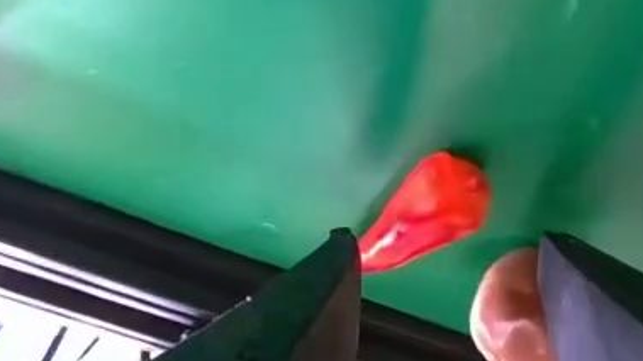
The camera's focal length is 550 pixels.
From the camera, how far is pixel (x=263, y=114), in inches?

4.4 inches

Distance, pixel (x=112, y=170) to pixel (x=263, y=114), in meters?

0.056 meters

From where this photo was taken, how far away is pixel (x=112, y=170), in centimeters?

14.8 centimeters

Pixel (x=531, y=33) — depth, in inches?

3.0 inches

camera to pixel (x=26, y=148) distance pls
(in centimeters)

15.2 centimeters

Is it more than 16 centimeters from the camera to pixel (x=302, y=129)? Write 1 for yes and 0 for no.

0

